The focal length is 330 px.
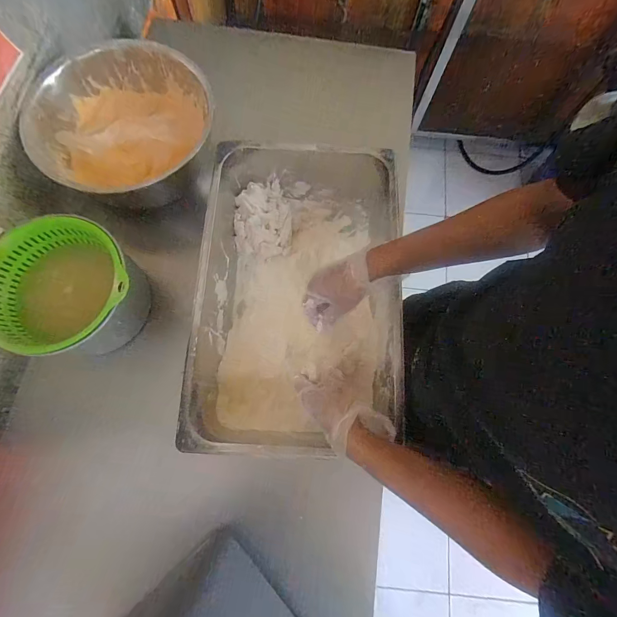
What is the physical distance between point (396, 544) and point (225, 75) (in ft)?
6.099

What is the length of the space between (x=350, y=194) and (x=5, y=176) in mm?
665

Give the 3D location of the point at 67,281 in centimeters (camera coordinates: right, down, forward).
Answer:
(-43.5, -4.8, 59.4)

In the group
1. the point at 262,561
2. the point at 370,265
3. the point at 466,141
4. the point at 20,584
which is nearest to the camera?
the point at 370,265

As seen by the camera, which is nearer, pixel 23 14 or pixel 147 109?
pixel 23 14

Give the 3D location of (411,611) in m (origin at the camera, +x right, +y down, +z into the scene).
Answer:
(0.397, 1.169, 1.276)

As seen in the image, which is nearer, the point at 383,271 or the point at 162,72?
the point at 383,271

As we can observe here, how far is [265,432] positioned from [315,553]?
0.293 meters

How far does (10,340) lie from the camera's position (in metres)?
0.503

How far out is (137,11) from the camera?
1070mm

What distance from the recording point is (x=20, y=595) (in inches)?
26.30

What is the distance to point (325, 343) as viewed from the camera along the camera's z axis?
607 millimetres

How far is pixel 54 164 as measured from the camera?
0.673 meters

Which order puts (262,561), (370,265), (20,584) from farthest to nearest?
(20,584)
(262,561)
(370,265)

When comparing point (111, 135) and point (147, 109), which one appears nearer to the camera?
point (111, 135)

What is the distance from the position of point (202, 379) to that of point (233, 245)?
0.276 meters

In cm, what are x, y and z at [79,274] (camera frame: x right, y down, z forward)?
(-41.6, -6.2, 60.0)

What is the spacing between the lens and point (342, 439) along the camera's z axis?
1.402 feet

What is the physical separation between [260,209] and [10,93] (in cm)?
48.4

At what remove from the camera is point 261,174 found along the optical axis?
26.55 inches

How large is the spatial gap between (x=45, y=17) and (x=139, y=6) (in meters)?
0.567

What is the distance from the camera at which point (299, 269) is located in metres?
0.697

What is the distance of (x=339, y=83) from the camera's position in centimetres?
115.0
